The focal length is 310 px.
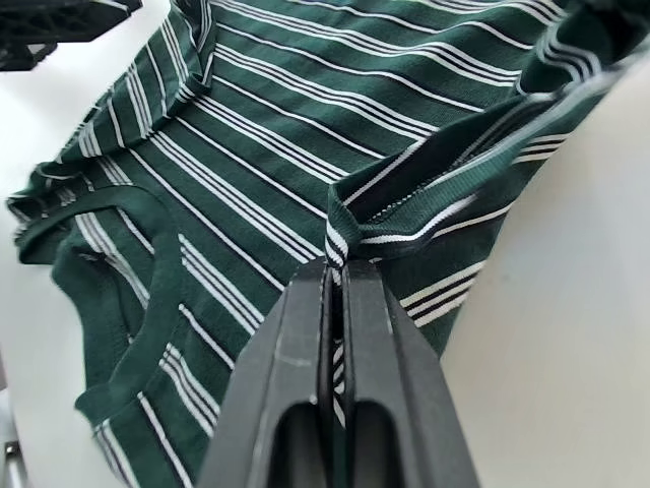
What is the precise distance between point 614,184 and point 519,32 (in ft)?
0.292

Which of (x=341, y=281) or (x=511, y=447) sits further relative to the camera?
(x=511, y=447)

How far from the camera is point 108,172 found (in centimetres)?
22.4

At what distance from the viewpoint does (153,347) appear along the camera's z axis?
159mm

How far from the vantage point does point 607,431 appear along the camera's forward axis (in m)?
0.099

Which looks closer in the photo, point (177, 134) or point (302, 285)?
point (302, 285)

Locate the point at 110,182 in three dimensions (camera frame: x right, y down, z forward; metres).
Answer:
(-0.155, -0.053, 0.219)

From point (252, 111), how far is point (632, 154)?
0.193 m

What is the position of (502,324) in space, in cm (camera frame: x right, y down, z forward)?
(6.4, 2.5, 11.5)

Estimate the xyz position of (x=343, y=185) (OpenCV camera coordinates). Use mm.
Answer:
(6, -28, 118)

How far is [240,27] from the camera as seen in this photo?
0.232 meters

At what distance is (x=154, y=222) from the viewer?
191 millimetres

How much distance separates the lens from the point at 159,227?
18.9 cm

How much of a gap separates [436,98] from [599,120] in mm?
68

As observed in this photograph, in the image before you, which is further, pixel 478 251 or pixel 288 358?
pixel 478 251

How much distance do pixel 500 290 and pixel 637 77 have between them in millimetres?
112

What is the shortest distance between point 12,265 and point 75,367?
0.116 meters

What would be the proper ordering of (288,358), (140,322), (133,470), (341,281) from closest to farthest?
1. (288,358)
2. (341,281)
3. (133,470)
4. (140,322)

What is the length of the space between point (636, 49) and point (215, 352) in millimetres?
230

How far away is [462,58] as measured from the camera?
0.503 ft

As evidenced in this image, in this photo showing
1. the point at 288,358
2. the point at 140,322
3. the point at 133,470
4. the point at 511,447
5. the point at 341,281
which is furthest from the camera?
the point at 140,322

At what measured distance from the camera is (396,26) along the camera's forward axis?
177 mm

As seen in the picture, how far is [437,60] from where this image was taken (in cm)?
15.7
